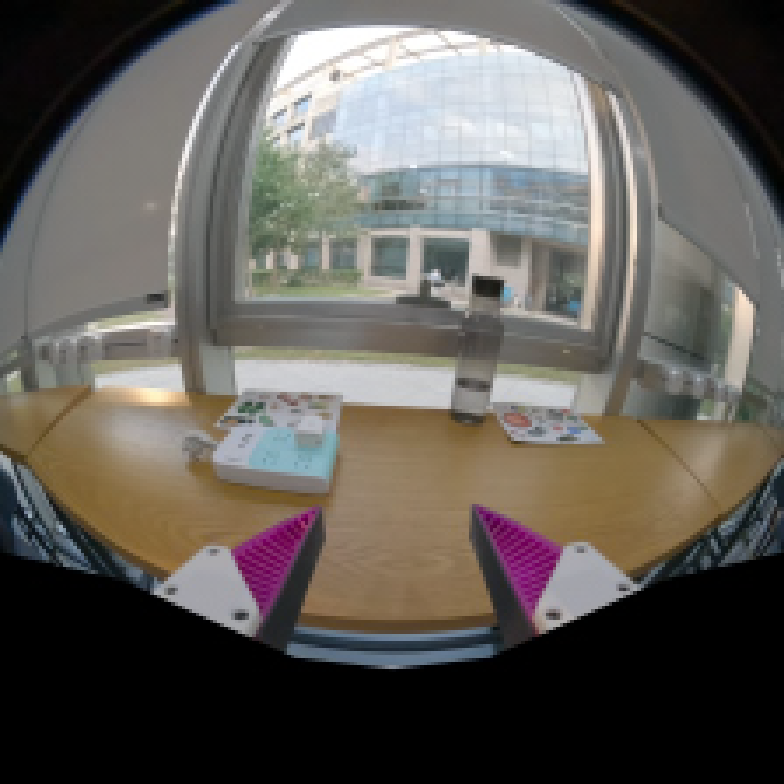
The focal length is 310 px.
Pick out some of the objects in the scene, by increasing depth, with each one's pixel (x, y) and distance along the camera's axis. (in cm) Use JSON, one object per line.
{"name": "white blue power strip", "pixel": [253, 456], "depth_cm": 34.7}
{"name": "white plug adapter", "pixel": [309, 432], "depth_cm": 37.3}
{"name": "clear water bottle", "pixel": [481, 334], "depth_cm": 46.4}
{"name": "sticker sheet", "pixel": [257, 407], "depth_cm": 52.3}
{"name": "sticker sheet", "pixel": [526, 425], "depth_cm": 52.6}

